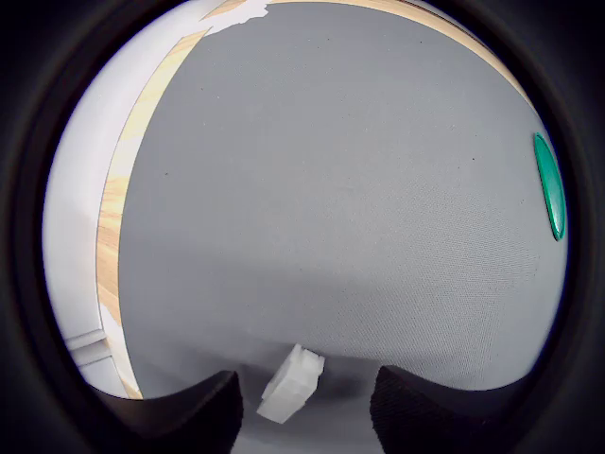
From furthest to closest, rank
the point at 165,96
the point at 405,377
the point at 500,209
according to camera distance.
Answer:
the point at 165,96 → the point at 500,209 → the point at 405,377

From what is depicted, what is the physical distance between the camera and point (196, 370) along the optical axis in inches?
3.68

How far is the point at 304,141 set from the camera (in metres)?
0.093

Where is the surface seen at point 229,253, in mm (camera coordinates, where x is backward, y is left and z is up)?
(-94, 27, -7)

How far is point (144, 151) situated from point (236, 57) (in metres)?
0.069

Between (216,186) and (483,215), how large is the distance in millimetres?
109

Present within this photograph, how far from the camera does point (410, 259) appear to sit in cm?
8.7

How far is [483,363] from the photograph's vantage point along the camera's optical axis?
0.254 feet

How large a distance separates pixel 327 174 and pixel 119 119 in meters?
0.135

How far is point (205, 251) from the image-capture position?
0.095 m

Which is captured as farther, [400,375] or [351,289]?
[351,289]

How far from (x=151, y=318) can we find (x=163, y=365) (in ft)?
0.090

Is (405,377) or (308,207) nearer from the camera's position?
(405,377)

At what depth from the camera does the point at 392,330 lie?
0.086 m

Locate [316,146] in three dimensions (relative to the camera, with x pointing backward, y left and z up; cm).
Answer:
(-9.3, -0.4, 3.2)

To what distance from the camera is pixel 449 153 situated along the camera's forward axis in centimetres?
8.7

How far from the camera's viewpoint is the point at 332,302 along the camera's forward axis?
0.089m

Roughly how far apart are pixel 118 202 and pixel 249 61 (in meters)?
0.100

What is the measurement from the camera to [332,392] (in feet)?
0.284

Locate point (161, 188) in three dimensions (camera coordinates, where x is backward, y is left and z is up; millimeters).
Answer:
(-100, 64, 20)

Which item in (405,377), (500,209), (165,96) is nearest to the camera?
(405,377)

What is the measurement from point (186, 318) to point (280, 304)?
42 millimetres

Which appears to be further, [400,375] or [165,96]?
[165,96]
